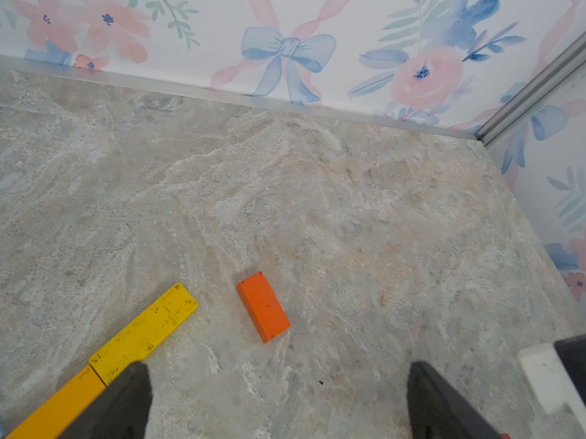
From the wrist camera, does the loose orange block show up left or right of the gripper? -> Left
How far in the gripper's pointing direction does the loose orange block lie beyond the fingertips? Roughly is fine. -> 0.19 m
